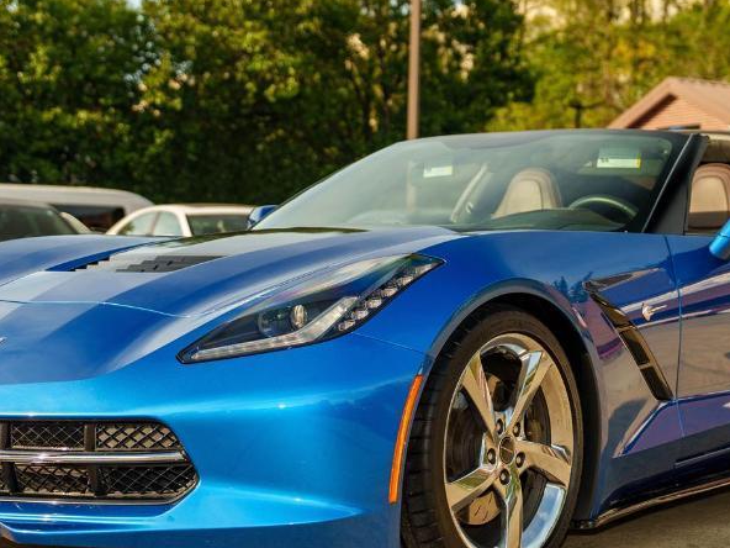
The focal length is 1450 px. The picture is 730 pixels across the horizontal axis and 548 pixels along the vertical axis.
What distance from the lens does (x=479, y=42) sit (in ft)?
132

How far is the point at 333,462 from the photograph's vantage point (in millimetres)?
3641

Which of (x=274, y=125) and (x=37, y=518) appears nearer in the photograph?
(x=37, y=518)

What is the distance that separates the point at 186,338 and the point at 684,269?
1782mm

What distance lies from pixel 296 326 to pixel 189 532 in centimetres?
58

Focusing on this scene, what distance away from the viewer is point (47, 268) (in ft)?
15.2

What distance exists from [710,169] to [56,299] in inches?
105

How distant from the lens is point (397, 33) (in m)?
39.5

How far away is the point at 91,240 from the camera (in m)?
5.11

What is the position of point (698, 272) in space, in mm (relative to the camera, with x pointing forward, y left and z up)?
(4752, -1097, 6)

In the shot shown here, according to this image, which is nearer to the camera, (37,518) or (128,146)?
(37,518)

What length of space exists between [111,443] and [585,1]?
169 ft

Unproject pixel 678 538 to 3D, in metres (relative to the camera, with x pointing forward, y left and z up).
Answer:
(4.89, -1.06, -0.89)

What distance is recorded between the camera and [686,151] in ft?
17.2

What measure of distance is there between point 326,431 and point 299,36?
115 ft

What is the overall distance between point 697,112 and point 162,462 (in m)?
33.0

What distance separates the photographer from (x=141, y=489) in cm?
375

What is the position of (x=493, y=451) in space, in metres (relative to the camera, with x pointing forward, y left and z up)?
(4.05, -0.36, -0.49)

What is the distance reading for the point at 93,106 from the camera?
36386 mm

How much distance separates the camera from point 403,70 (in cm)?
3993

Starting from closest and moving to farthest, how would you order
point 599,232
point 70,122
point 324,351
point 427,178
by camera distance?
point 324,351, point 599,232, point 427,178, point 70,122

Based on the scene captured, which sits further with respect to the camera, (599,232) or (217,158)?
(217,158)

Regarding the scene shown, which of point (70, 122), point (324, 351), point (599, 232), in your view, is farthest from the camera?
point (70, 122)
